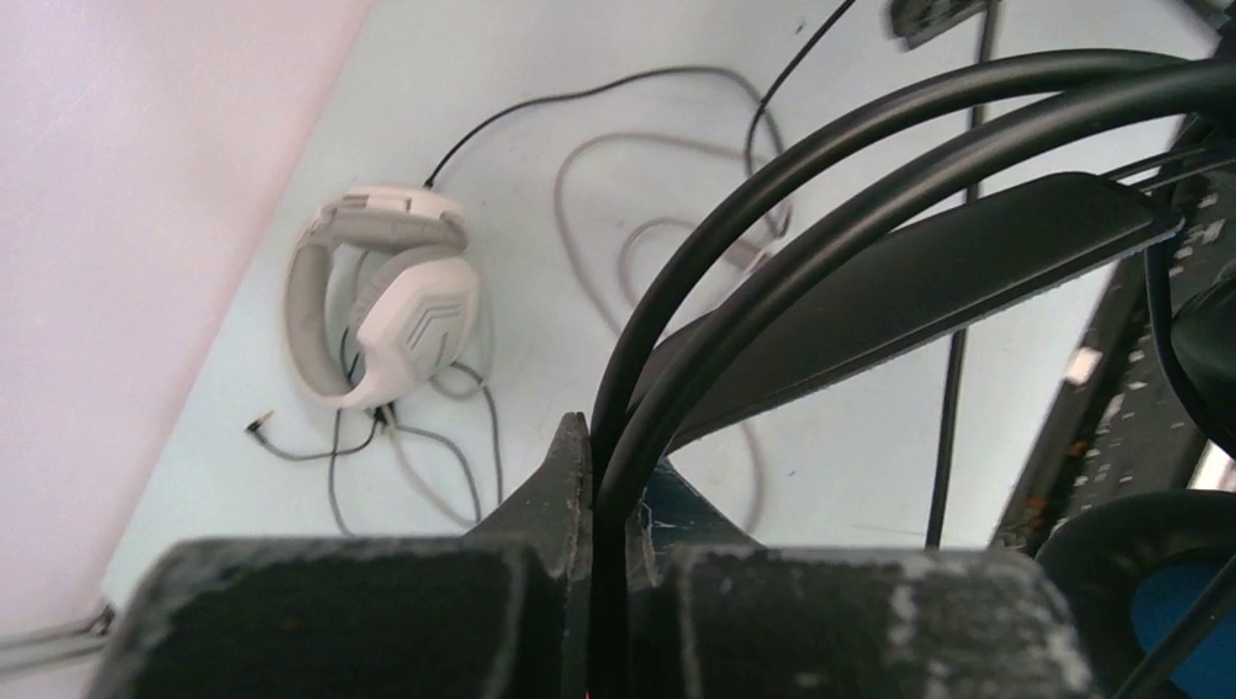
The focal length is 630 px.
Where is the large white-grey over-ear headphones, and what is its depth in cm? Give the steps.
Pixel: (414, 309)
Endpoints: (381, 187), (381, 404)
Size in the image = 404 - 187 = 217 px
Real size ≈ 16.9 cm
Depth = focal length * real size / size in the image = 630 * 16.9 / 217 = 49.1 cm
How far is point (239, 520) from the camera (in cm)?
59.3
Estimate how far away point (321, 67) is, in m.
0.643
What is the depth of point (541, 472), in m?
0.105
